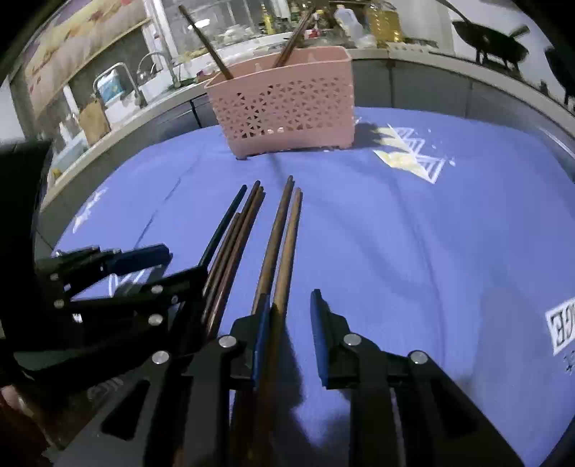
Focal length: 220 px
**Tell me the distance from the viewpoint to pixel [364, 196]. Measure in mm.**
Looks like 175 mm.

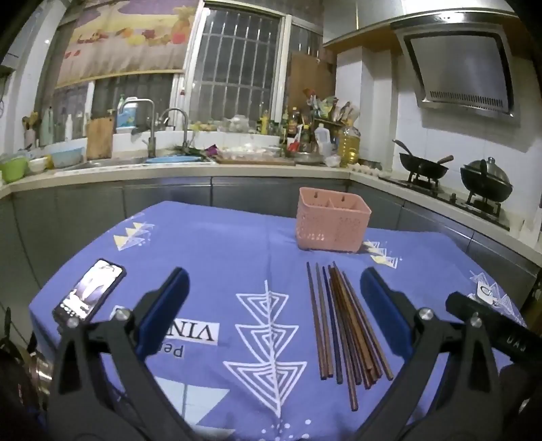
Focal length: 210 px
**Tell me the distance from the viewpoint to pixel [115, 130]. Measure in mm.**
Looks like 943 mm.

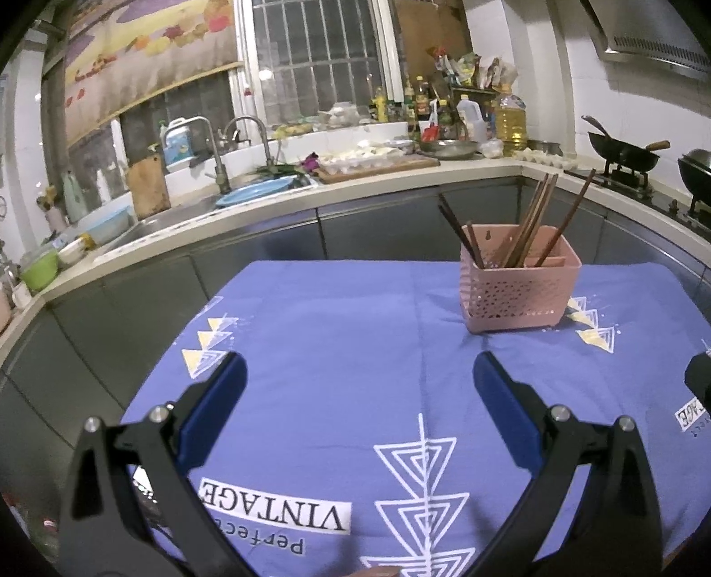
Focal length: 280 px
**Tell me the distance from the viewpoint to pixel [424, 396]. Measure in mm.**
Looks like 290 mm.

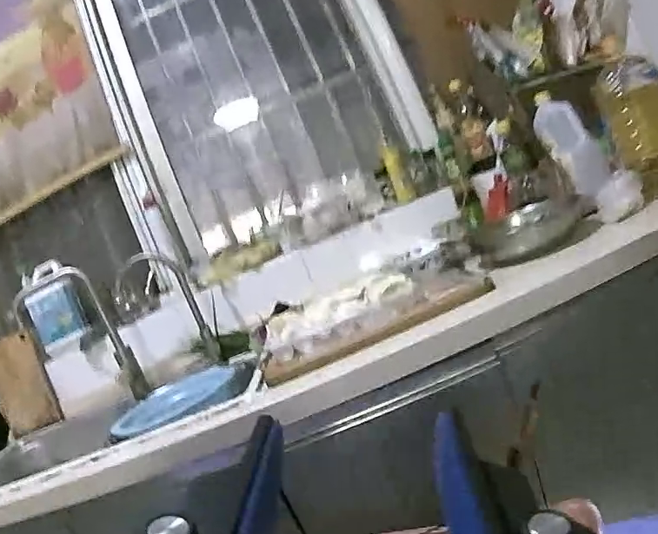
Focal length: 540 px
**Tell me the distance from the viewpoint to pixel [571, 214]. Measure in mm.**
Looks like 936 mm.

